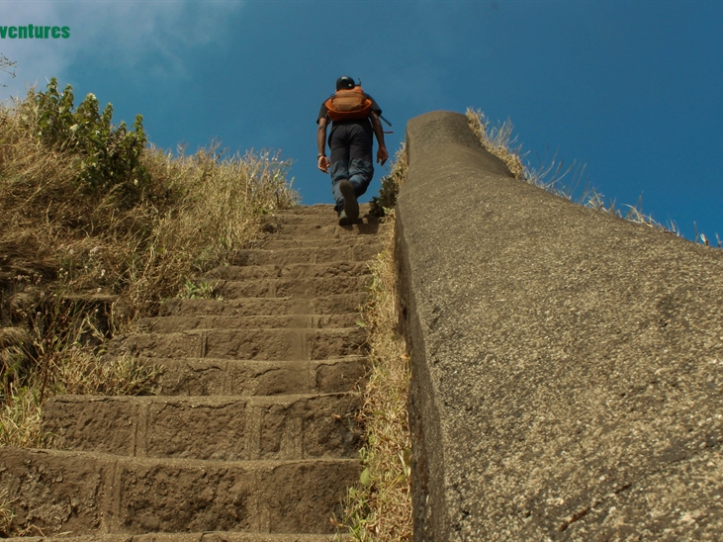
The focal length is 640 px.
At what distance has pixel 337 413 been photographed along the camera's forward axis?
124 inches

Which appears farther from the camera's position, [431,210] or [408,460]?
[431,210]

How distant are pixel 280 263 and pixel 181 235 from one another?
997 mm

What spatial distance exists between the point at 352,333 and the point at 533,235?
70.1 inches

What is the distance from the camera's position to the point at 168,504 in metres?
2.66

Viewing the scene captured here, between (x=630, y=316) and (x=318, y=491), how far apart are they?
1543mm

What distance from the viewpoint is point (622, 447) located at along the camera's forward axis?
1.35 m

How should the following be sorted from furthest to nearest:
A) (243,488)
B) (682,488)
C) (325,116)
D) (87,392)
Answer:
1. (325,116)
2. (87,392)
3. (243,488)
4. (682,488)

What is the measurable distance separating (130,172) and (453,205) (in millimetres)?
4326

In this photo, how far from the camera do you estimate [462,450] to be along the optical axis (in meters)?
1.60

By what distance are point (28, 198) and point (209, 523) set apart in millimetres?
3805

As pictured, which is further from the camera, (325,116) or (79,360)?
(325,116)

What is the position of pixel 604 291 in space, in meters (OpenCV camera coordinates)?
(0.71, 0.06, 1.93)

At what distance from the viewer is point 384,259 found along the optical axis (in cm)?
480

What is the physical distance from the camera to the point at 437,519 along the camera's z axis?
159 cm

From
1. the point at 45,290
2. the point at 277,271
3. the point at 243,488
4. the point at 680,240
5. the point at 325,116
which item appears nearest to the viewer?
the point at 680,240

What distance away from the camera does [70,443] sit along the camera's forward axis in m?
3.10

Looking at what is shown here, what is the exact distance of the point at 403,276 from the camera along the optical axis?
3308mm

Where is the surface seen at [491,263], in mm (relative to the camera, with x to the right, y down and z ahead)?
(479, -28, 2427)

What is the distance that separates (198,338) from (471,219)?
2.03 metres

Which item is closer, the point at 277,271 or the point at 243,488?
the point at 243,488

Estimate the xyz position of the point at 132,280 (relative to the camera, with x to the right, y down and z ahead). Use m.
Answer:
(-1.83, 0.08, 5.06)

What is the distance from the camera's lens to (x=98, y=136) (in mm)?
6291
